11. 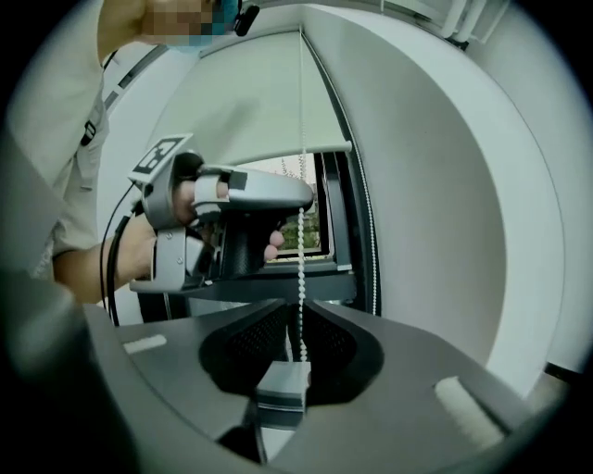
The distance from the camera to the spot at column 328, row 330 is 0.071 m.
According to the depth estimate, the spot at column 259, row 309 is 0.080 m from the camera.
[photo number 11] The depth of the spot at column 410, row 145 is 0.129 m.
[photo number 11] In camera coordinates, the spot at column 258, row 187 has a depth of 0.107 m.
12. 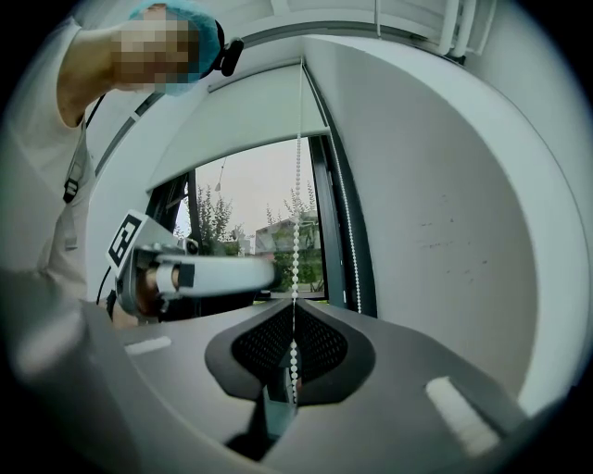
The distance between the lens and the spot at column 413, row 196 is 0.105 m.
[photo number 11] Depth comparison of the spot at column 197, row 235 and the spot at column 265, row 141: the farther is the spot at column 265, row 141.
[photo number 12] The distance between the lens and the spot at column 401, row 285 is 0.138 m.
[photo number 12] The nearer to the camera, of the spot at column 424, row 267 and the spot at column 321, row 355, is the spot at column 321, row 355.
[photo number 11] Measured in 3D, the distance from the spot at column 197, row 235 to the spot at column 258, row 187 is 0.070 m.
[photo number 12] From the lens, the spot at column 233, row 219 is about 0.607 m away.
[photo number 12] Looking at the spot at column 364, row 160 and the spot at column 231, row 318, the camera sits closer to the spot at column 231, row 318.
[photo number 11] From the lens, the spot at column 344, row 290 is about 0.304 m away.
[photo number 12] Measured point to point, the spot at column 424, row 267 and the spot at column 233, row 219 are 0.656 m apart.
